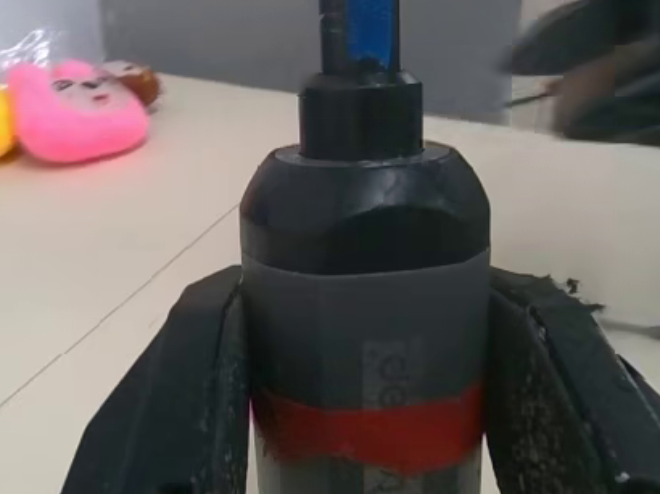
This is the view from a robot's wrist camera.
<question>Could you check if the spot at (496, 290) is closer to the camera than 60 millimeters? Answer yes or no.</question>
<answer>no</answer>
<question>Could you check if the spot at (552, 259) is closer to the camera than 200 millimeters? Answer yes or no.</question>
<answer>no</answer>
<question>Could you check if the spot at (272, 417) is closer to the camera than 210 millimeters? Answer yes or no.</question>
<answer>yes</answer>
